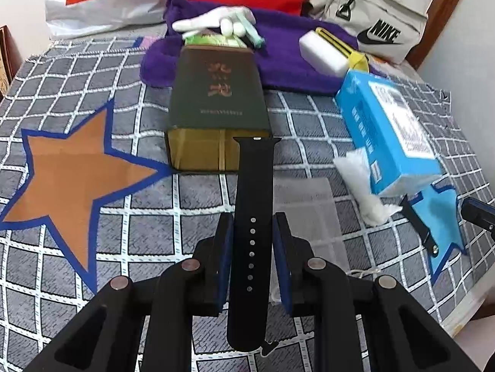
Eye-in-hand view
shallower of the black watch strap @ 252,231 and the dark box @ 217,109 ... The black watch strap.
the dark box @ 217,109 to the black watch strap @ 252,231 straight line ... 3.7 inches.
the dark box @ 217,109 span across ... 2.9 inches.
